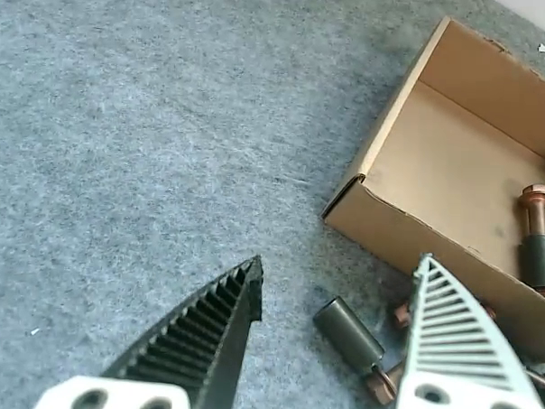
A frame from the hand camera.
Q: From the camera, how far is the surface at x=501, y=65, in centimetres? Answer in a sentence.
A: The range from the camera to the surface at x=501, y=65 is 27.0 cm.
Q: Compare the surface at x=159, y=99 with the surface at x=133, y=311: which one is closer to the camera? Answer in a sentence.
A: In the comparison between the surface at x=159, y=99 and the surface at x=133, y=311, the closer to the camera is the surface at x=133, y=311.
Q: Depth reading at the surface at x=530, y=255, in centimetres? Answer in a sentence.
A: The camera sees the surface at x=530, y=255 at a depth of 24.3 cm.
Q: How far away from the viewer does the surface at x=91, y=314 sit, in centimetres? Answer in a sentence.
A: In this image, the depth of the surface at x=91, y=314 is roughly 18.1 cm.
